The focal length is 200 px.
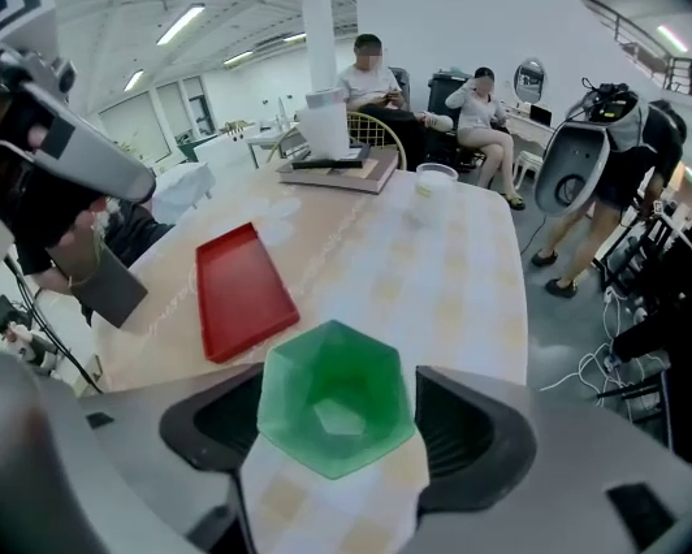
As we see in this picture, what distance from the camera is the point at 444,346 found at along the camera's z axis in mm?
166

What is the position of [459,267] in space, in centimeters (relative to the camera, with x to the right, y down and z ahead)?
(13.9, -1.1, 22.1)

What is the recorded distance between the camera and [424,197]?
23.9 cm

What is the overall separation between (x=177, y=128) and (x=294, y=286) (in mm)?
5958

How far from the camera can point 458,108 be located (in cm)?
137.1

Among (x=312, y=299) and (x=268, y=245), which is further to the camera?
(x=268, y=245)

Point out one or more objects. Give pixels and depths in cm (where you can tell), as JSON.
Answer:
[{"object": "tray", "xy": [243, 289], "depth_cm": 22.1}, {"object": "green faceted cup", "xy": [337, 397]}]

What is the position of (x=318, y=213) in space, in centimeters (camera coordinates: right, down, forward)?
(-4.6, -10.4, 31.1)

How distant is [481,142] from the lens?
1238 millimetres

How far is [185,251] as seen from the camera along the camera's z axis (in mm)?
286

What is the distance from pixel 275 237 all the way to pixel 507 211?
40.7 centimetres

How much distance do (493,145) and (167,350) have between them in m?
2.054

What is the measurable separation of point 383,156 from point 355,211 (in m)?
0.174

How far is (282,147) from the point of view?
1.551 meters

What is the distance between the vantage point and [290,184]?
39.7 cm

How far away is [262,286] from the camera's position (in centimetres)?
22.1

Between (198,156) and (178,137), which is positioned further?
(178,137)

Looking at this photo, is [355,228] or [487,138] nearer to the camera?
[355,228]
